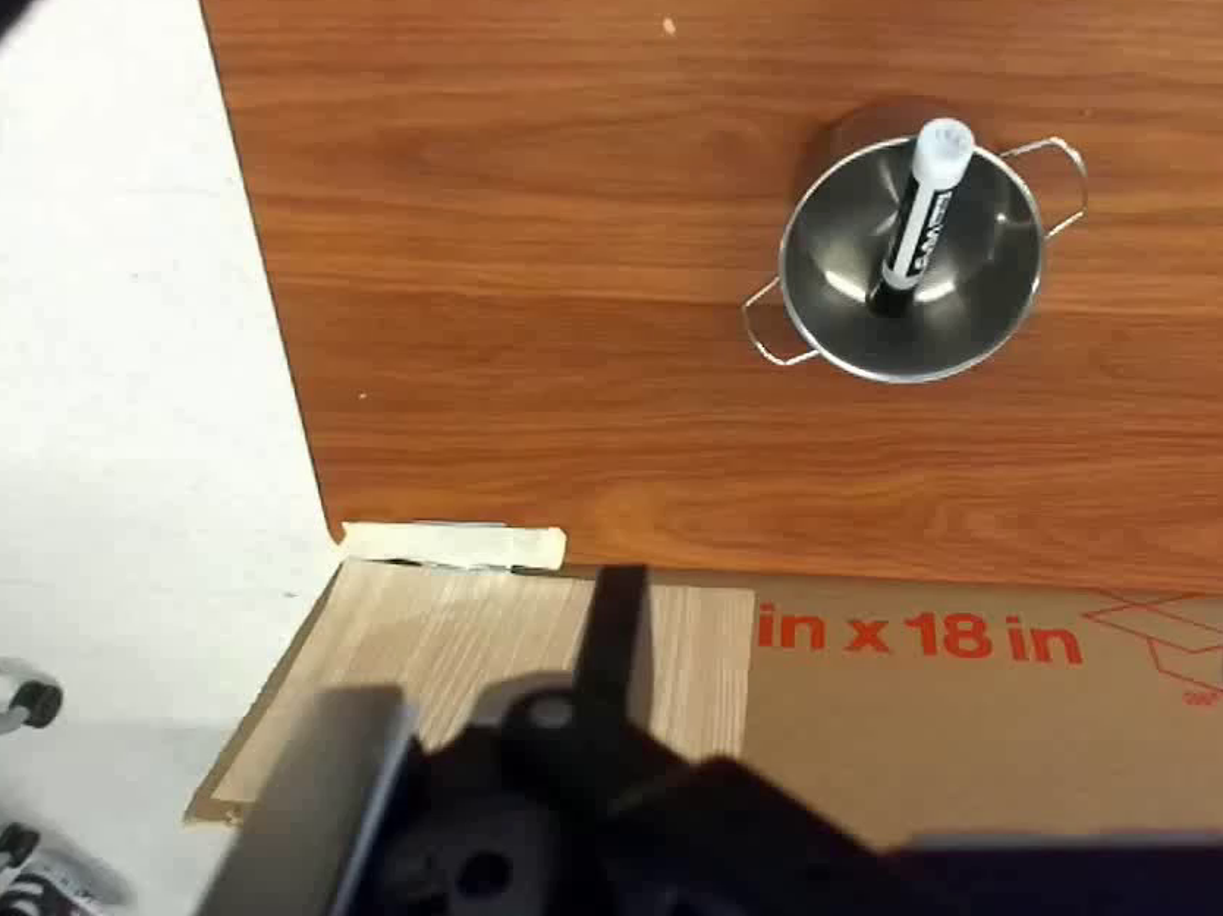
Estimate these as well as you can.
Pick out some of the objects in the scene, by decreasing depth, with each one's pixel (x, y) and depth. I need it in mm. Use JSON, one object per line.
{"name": "light wooden board", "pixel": [440, 636], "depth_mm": 541}
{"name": "metal pot", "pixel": [983, 279], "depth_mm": 430}
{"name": "black and white marker", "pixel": [943, 148], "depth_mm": 345}

